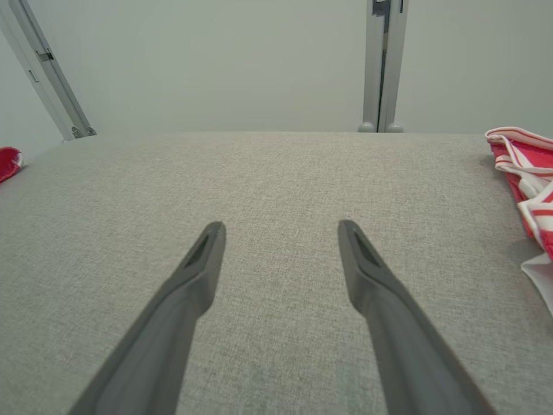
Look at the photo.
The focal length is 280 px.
Q: How far do you reckon the surface at (412, 43) is from the surface at (435, 293)? Measure in cm.
A: 60.1
Q: The surface at (4, 158) and the surface at (542, 339): which of them is farther from the lens?
A: surface at (4, 158)
Q: In this picture, how far from the camera is the surface at (412, 43)? Measure in cm.
A: 58.6
Q: Can you tell if the surface at (523, 323) is closer to the camera than the surface at (380, 59)?
A: yes
Q: Need depth of the surface at (435, 293) from the camera. Measure in cm.
A: 17.4
Q: How far back from the lens is the surface at (525, 112)? Measure in cm.
A: 59.8
